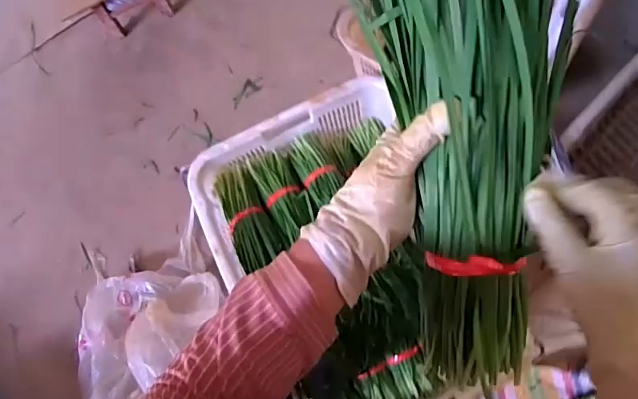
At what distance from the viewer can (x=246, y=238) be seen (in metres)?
1.048

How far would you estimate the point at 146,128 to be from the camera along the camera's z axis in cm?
147.8

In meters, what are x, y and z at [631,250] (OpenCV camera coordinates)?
(0.181, 0.030, 0.245)

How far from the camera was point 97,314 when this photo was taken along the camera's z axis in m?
1.201

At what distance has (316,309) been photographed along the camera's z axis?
0.343 metres

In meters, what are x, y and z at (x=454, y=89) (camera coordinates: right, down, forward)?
(0.087, -0.073, 0.310)

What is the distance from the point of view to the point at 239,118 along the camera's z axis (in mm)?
1426

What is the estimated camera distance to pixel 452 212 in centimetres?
34.2

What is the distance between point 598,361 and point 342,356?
664mm

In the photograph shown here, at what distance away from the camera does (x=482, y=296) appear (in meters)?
0.343

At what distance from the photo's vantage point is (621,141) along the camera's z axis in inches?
49.10

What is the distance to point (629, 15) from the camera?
4.715 feet

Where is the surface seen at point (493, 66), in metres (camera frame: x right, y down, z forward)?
(0.111, -0.088, 0.298)
